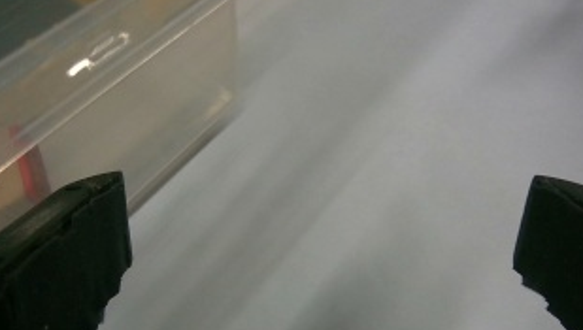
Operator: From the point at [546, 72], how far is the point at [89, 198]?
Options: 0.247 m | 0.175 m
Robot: 0.247 m
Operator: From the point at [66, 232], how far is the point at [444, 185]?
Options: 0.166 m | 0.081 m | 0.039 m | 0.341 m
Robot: 0.166 m
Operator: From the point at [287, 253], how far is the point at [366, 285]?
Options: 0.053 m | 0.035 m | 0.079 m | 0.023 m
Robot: 0.035 m
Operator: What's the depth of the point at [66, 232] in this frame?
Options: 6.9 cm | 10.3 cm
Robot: 6.9 cm
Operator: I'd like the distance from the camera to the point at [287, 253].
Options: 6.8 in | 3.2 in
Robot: 6.8 in
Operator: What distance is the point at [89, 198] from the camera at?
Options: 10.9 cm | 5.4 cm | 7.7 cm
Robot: 7.7 cm
